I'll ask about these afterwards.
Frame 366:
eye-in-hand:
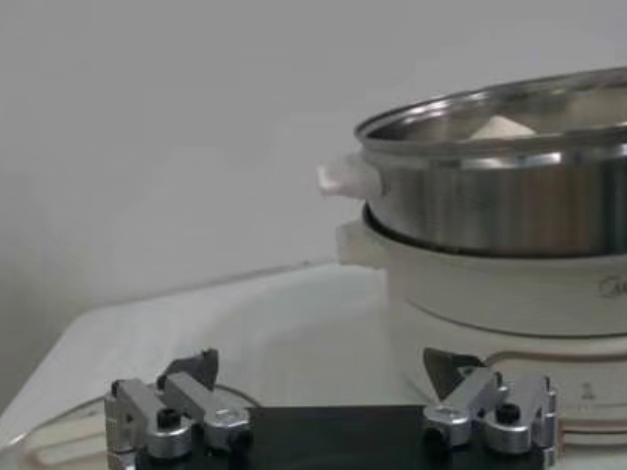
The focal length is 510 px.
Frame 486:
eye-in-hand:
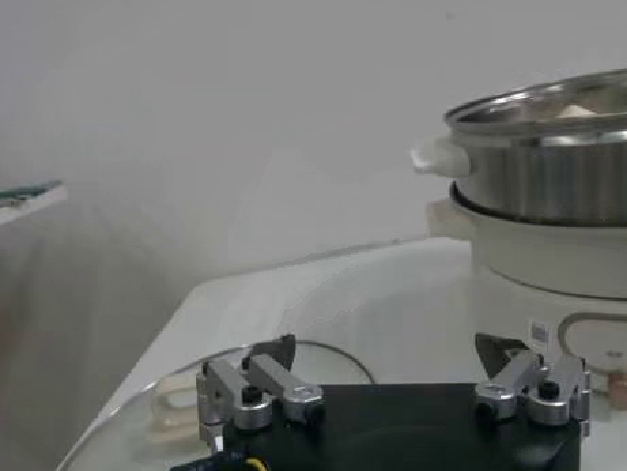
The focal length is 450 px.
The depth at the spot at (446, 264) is 62.2 centimetres.
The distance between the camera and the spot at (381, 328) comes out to 51.3 centimetres.
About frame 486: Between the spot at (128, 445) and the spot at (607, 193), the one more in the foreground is the spot at (607, 193).
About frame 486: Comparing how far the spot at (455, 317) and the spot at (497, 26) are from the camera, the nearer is the spot at (455, 317).
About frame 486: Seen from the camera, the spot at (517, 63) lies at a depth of 62.6 centimetres.
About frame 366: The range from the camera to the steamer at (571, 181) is 28.2 centimetres.
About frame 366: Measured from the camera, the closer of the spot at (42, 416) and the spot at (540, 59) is the spot at (42, 416).
